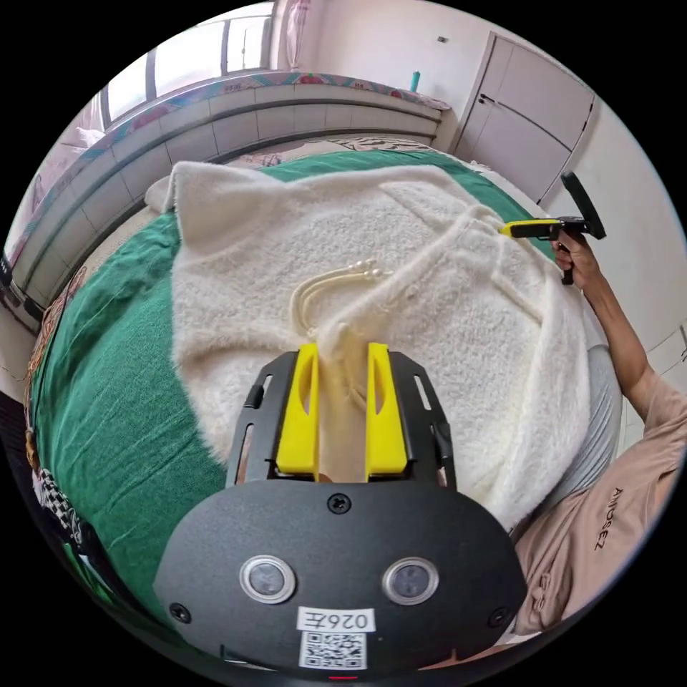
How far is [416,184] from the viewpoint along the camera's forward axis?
1.150ft

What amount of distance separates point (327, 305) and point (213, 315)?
0.421ft

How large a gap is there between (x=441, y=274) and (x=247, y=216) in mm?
315

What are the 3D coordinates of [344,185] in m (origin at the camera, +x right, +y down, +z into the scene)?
(-0.003, -0.326, 0.324)

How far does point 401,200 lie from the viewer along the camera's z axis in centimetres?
31.4

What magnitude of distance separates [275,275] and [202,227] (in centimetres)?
16.8

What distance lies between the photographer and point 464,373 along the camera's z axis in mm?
211

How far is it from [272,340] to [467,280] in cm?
27.8

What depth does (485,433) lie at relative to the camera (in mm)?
186

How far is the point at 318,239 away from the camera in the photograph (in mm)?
259

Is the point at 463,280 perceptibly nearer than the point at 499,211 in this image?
Yes

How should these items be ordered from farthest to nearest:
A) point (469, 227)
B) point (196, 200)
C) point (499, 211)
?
1. point (499, 211)
2. point (469, 227)
3. point (196, 200)

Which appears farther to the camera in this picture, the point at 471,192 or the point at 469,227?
the point at 471,192

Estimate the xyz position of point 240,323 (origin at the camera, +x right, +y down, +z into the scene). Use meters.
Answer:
(-0.113, -0.028, 0.197)

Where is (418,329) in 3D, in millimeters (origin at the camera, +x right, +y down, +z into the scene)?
(84, -23, 225)

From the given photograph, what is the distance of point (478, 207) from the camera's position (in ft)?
1.09

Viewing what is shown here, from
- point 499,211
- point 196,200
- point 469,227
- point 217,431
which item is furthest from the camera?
point 499,211

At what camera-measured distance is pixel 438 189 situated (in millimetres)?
353

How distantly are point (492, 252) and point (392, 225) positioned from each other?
0.20 metres

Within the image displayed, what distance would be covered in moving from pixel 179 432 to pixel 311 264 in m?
0.25

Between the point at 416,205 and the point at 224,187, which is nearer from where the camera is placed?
the point at 224,187

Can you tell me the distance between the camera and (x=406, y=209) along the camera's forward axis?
0.30 metres

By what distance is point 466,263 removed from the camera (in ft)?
0.87
